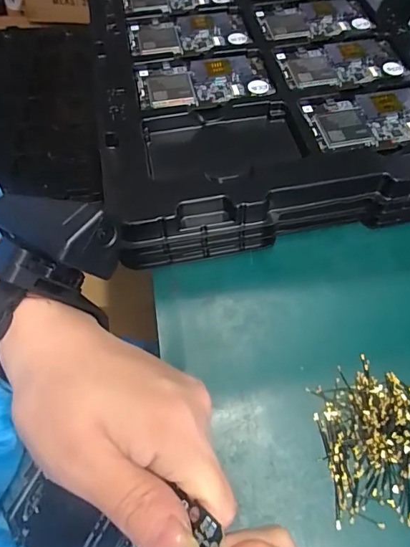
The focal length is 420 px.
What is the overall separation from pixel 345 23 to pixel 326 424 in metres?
0.41

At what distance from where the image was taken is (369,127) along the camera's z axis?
1.171ft

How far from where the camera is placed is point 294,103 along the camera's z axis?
1.216 ft

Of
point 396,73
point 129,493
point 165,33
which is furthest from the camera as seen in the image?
point 165,33

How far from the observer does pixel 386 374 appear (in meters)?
0.29

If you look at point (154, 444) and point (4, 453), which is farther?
point (4, 453)

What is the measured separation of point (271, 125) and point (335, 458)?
0.28 m

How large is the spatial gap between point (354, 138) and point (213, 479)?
11.54 inches

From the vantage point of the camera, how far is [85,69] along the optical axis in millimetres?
894

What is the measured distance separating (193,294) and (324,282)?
10.3cm

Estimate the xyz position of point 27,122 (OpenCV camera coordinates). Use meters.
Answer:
(-0.352, -0.302, 0.837)

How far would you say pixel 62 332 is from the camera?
19.2 centimetres

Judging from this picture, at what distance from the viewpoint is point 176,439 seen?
0.16 metres

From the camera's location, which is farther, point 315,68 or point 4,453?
point 315,68

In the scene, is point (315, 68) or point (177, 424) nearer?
point (177, 424)

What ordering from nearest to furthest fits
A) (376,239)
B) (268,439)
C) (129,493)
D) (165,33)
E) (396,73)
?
1. (129,493)
2. (268,439)
3. (376,239)
4. (396,73)
5. (165,33)

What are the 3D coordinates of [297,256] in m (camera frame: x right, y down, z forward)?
(0.075, -0.014, 0.340)

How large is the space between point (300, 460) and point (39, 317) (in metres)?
0.18

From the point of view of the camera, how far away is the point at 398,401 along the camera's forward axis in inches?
11.09

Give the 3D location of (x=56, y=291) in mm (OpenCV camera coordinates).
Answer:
(-70, 8, 208)

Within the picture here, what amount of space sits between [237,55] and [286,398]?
1.072 ft

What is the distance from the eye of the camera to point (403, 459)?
0.875ft

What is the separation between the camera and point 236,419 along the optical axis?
28.4 centimetres
